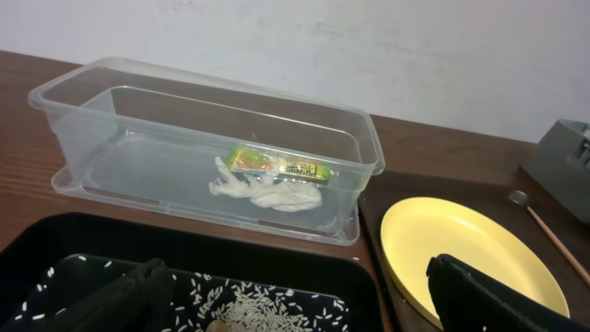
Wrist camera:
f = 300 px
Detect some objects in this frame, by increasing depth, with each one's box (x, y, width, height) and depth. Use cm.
1. black tray: [0, 214, 383, 118]; 23.6 cm
2. clear plastic container: [29, 58, 355, 187]; 25.9 cm
3. white crumpled tissue: [209, 157, 113, 55]; 29.6 cm
4. yellow plate: [381, 197, 188, 131]; 35.0 cm
5. dark brown tray: [360, 172, 230, 160]; 40.6 cm

